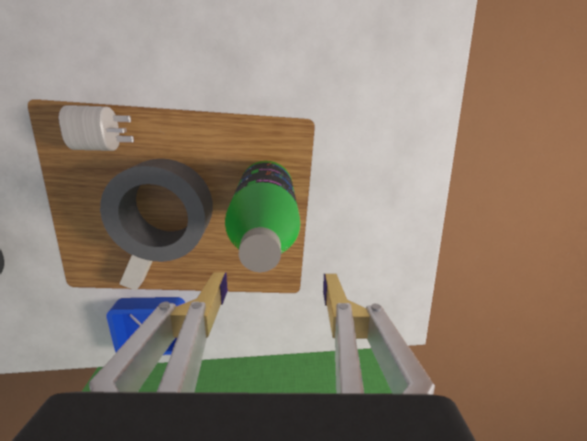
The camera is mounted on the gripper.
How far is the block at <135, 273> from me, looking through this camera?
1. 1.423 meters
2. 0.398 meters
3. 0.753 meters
2.
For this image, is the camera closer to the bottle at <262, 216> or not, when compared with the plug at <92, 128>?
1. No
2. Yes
2.
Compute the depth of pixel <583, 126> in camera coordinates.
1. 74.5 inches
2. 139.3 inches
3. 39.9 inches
3.
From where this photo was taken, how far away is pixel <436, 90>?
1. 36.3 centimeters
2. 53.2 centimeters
1.
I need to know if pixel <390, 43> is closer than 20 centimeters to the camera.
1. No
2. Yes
1.
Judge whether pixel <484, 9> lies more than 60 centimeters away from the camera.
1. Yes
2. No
1.
